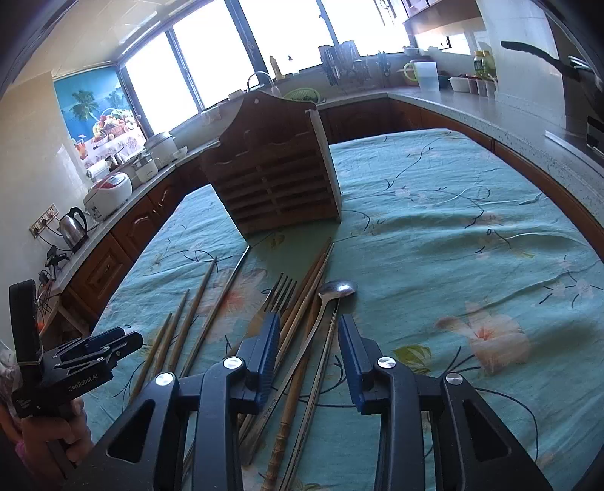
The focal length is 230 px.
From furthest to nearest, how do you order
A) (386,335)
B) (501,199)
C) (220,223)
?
1. (220,223)
2. (501,199)
3. (386,335)

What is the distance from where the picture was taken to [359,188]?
0.31 metres

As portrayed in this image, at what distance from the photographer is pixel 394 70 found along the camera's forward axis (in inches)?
43.44

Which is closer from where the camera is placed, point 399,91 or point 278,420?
point 278,420

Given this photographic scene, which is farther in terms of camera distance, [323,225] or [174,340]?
[323,225]

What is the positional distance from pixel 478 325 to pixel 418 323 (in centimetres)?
4.6

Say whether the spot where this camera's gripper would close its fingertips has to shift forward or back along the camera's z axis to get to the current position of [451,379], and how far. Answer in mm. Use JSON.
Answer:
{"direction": "back", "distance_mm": 65}

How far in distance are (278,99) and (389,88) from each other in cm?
131.5

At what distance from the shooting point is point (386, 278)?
7.41 inches

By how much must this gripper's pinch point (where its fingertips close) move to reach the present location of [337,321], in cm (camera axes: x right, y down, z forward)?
(2.3, 1.2, 4.5)

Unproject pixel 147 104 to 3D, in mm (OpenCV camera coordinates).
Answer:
(-1672, -1621, 1588)

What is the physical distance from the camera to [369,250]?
0.22 m

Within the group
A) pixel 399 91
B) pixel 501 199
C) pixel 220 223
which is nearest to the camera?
pixel 501 199

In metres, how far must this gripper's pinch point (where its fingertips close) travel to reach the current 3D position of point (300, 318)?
0.06

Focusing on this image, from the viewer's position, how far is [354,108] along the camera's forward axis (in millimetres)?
1022

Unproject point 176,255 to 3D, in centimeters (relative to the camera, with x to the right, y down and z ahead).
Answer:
(-21.8, -0.5, 34.5)

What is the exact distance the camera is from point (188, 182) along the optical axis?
1.39 m

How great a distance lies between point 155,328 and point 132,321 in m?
0.07

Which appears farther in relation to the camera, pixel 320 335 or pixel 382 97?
pixel 382 97

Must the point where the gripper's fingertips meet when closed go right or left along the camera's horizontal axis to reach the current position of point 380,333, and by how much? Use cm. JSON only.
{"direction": "right", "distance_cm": 5.2}

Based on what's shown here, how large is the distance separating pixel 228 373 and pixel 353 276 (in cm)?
15.1

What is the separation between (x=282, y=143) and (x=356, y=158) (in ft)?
0.75

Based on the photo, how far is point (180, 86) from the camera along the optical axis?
1.55 meters

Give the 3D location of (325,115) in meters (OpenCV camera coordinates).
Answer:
(0.101, -0.766, 1.067)

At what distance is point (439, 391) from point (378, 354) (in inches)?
1.17

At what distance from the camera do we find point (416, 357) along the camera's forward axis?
132mm

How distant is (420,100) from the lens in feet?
1.85
